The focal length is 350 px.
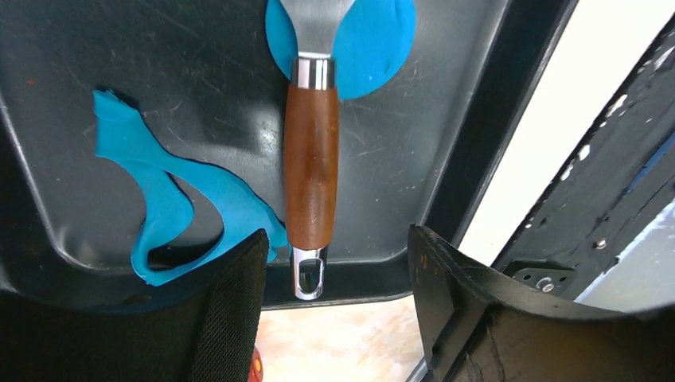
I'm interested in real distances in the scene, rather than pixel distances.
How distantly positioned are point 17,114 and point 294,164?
11.6 cm

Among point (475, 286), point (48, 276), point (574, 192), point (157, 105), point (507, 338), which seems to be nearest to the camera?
point (507, 338)

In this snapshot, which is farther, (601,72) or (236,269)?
(601,72)

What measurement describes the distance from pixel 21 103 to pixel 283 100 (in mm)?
107

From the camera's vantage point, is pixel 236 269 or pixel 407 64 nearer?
pixel 236 269

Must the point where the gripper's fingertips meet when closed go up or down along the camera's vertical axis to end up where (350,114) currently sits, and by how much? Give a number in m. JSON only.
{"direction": "up", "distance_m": 0.058}

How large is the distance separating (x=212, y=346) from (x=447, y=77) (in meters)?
0.16

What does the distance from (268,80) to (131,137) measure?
0.07m

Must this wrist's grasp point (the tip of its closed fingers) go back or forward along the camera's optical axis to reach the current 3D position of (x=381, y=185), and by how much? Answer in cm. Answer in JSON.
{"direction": "forward", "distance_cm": 5.6}

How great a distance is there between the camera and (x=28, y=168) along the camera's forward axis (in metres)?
0.15

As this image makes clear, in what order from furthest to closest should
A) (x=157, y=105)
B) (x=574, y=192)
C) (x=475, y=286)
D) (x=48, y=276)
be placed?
(x=574, y=192) → (x=48, y=276) → (x=157, y=105) → (x=475, y=286)

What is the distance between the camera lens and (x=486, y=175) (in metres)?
0.18

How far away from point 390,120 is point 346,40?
0.05 m

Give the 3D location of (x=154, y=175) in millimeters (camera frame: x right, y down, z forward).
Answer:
(-91, -8, 166)

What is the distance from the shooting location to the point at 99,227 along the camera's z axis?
0.18 meters

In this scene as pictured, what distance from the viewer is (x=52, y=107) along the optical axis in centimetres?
14.3

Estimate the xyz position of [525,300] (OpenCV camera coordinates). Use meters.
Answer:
(0.043, 0.026, 0.080)

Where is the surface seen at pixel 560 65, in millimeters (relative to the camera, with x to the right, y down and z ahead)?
(118, -68, 184)

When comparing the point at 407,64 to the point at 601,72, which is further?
the point at 601,72

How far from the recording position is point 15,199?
15.4 centimetres

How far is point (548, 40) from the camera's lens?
14.9 cm

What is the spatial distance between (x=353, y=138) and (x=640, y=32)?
16.5 cm

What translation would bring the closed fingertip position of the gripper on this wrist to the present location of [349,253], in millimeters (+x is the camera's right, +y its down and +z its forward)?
(4, 23, 83)

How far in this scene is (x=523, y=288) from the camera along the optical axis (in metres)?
0.09

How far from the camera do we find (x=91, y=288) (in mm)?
187

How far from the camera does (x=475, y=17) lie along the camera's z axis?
0.16 meters

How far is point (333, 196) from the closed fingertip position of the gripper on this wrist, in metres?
0.02
